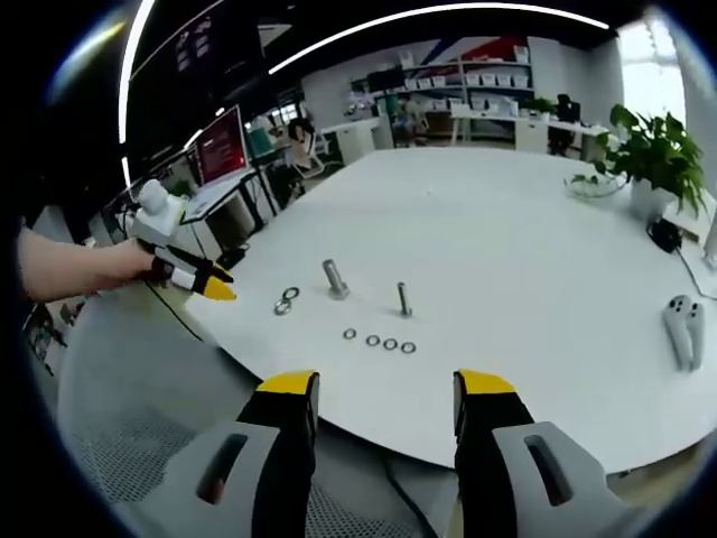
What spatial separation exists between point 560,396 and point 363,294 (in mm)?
325

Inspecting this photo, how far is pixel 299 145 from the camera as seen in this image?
2169 millimetres

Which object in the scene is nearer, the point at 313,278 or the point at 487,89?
the point at 313,278

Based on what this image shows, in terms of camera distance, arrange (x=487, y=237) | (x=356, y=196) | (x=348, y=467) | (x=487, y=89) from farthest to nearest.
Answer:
(x=487, y=89), (x=356, y=196), (x=487, y=237), (x=348, y=467)

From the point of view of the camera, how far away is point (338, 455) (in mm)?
199

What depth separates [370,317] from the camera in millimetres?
341

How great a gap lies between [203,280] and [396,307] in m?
0.278

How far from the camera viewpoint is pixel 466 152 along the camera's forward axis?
0.915m

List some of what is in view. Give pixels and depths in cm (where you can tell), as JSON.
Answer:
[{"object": "thick stud", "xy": [334, 278], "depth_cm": 36.5}, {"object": "white controller", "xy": [680, 325]}]

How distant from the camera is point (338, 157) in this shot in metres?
3.656

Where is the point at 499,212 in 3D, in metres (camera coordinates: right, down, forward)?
(0.282, -0.131, 0.489)

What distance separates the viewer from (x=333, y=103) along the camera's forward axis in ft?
15.201

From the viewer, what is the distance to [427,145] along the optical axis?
4.041 meters

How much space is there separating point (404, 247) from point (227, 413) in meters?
0.427

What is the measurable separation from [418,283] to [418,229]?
16.3 centimetres

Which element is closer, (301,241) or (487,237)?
(487,237)

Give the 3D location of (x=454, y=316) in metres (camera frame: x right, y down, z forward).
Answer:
(0.105, 0.066, 0.309)

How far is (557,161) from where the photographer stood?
28.76 inches
